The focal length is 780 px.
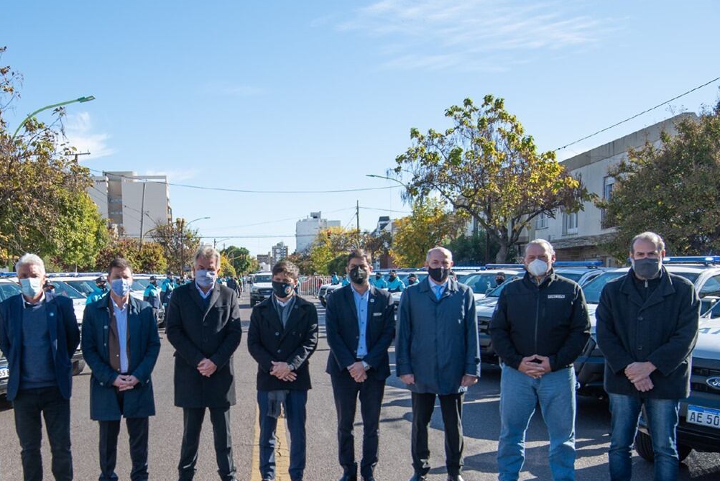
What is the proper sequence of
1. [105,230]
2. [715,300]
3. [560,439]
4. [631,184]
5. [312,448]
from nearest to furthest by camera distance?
[560,439] → [312,448] → [715,300] → [631,184] → [105,230]

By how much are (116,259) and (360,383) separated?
235cm

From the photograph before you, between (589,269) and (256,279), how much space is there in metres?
19.8

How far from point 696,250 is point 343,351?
19.4 metres

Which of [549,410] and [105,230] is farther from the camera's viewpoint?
[105,230]

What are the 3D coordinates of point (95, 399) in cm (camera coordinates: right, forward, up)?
(-218, 616, -131)

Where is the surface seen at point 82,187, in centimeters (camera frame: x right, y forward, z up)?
(-1091, 2996, 214)

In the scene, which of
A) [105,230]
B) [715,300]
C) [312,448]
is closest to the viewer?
[312,448]

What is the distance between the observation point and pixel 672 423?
237 inches

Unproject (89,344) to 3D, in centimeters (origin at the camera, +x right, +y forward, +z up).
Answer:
(-225, 622, -86)

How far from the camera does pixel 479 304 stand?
584 inches

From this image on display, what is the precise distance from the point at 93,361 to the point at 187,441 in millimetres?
1043

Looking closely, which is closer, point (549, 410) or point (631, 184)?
point (549, 410)

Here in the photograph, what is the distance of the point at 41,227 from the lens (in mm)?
30215

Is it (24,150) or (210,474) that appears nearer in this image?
(210,474)

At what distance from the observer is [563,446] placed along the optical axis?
6370mm

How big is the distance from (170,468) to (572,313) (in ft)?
12.7

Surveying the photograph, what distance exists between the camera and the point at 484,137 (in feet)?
124

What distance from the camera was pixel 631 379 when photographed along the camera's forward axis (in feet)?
19.8

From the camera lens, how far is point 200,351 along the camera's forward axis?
650 centimetres

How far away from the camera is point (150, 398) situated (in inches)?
249

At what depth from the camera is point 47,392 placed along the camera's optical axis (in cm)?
601

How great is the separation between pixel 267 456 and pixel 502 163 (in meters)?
32.2
